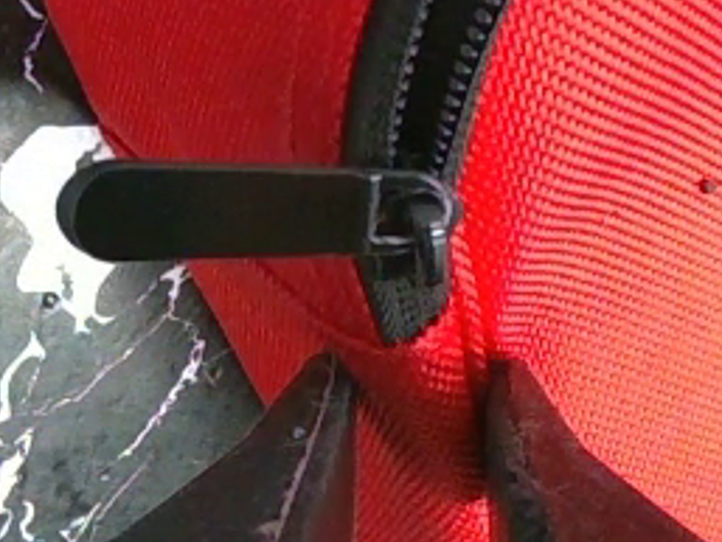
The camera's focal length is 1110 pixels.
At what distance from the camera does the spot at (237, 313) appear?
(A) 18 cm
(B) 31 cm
A
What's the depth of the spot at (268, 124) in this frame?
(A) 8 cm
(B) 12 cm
B
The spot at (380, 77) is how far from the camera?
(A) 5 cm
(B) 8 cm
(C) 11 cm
C
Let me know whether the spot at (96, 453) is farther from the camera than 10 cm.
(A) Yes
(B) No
A
